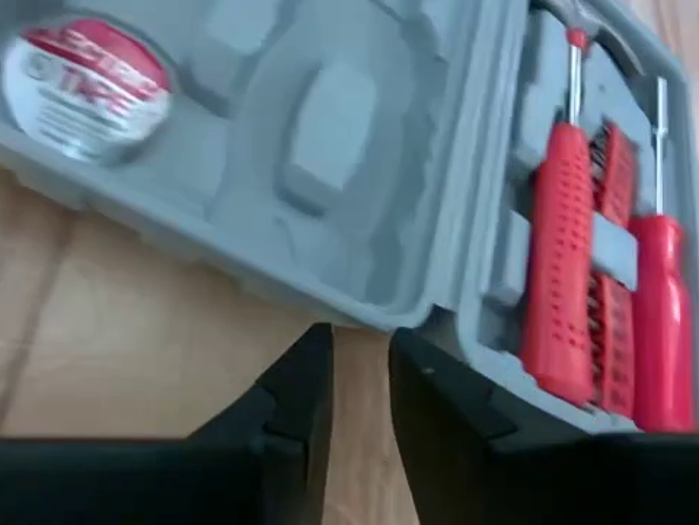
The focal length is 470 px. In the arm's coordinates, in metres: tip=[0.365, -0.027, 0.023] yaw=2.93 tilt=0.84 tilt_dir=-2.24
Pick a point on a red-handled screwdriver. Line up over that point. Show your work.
Red-handled screwdriver: at (557, 341)
Going straight down, the gripper lands at: (324, 364)
Gap right in the picture ≈ 0.063 m
Gap up in the picture ≈ 0.007 m
Picture right, in the arm's axes = (cos(yaw), sin(yaw)) = (cos(2.93), sin(2.93)) = (-0.978, 0.210)
Picture up, in the arm's axes = (-sin(yaw), cos(yaw)) = (-0.210, -0.978)
Move = gap right · picture right + gap up · picture up = 0.063 · (-0.978, 0.210) + 0.007 · (-0.210, -0.978) = (-0.063, 0.006) m
New position = tip + move = (0.365, -0.027) + (-0.063, 0.006) = (0.302, -0.021) m
Distance to move = √((-0.063)² + 0.006²) = 0.063 m
Lined up before the move (within 0.02 m)? 0.063 ≥ 0.02, so no
